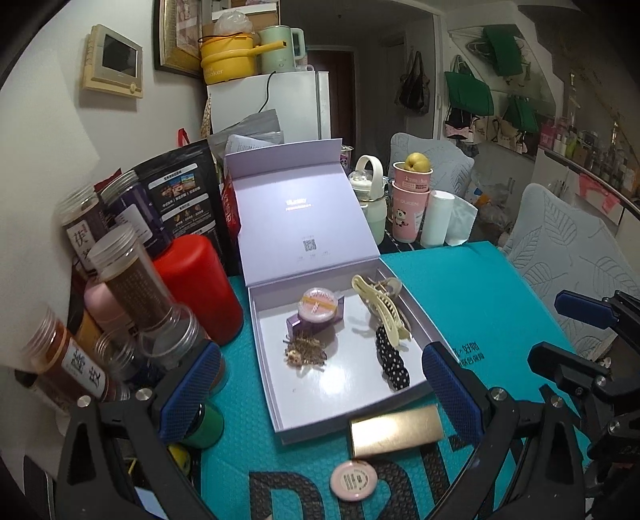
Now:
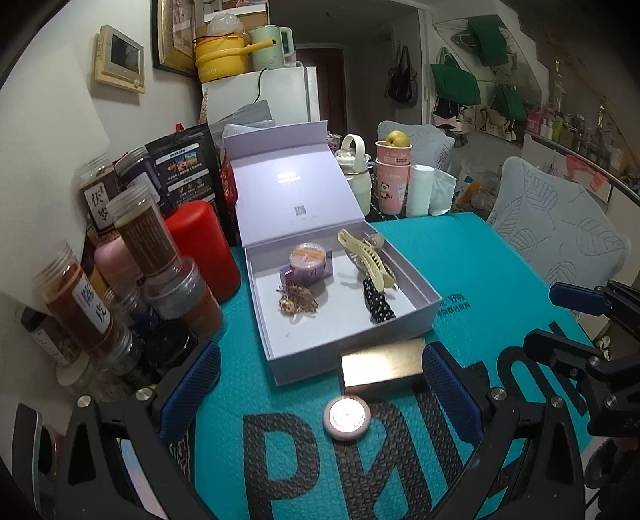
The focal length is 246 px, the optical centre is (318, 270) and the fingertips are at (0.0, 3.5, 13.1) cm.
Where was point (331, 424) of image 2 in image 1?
[337, 489]
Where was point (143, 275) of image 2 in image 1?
[136, 325]
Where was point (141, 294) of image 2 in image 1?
[136, 346]
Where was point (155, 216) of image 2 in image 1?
[145, 269]
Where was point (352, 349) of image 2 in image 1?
[362, 417]
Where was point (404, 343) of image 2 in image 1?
[417, 410]
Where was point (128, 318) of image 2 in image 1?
[124, 373]
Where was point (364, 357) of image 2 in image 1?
[374, 422]
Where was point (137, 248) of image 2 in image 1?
[126, 303]
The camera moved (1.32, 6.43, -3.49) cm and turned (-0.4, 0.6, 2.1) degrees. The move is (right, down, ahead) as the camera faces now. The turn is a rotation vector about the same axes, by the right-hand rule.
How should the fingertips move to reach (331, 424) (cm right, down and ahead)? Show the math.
In image 1: (337, 489)
Lens distortion: too large to triangulate
Estimated depth: about 20.8 cm
Right of the camera: about 1.2 cm
Down from the camera: about 15.2 cm
Offset = (right, down, depth) - fingertips = (1.2, 15.2, 20.8) - (0.0, 3.5, 13.1) = (1.2, 11.7, 7.7) cm
Between the fingers? no
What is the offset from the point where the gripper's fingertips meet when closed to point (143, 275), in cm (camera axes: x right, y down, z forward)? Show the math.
In image 1: (136, 325)
Lens distortion: too large to triangulate
Estimated depth: about 25.4 cm
Right of the camera: about -22.2 cm
Down from the camera: about 0.6 cm
Offset = (right, down, depth) - fingertips = (-22.2, 0.6, 25.4) - (0.0, 3.5, 13.1) = (-22.2, -2.9, 12.3) cm
Between the fingers? no
